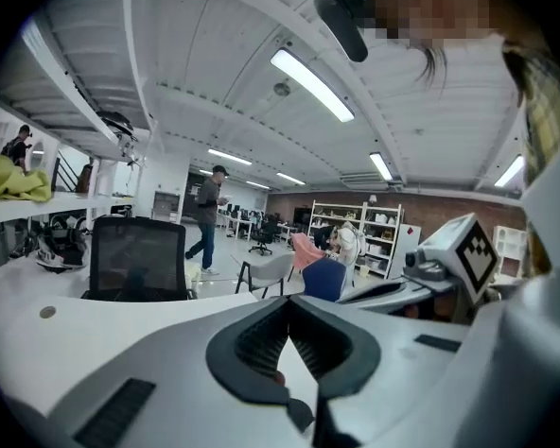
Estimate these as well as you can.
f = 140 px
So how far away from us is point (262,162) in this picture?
4.64 meters

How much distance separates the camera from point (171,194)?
4.37 meters

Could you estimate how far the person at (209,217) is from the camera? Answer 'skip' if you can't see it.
2.12 meters

